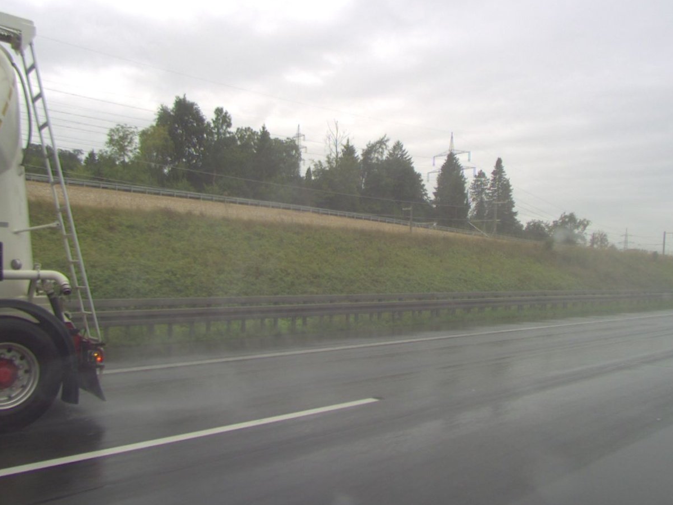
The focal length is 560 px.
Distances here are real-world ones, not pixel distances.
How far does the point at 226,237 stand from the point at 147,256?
461cm

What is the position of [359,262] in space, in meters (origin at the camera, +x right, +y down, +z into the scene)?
(0.95, 0.41, 23.75)

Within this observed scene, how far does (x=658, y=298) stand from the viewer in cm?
3446

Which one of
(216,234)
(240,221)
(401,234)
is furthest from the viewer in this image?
(401,234)

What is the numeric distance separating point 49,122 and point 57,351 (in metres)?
2.17

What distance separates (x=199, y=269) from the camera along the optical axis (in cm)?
1747

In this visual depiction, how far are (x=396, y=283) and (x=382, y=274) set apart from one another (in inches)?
29.2

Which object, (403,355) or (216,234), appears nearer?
(403,355)

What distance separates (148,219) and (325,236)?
8238 millimetres

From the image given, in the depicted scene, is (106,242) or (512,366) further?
(106,242)

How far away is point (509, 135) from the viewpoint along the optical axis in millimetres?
2569

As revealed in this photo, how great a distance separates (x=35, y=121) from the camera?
5.22m

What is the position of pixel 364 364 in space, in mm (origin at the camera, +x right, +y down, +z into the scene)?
(438, 1715, 8861)

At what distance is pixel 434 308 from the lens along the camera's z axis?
61.8 ft

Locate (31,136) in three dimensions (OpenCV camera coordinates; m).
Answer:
(-2.90, -1.06, 5.21)

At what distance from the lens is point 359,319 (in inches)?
647

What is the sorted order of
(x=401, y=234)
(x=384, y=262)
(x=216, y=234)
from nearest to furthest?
(x=216, y=234), (x=384, y=262), (x=401, y=234)

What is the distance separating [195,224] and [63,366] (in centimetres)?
1619

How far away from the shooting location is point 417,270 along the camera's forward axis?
83.5 feet

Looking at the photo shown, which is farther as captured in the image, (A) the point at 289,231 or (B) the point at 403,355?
(A) the point at 289,231

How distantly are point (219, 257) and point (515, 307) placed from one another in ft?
38.7

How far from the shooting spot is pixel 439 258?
2868 cm

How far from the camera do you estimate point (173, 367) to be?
26.7 feet
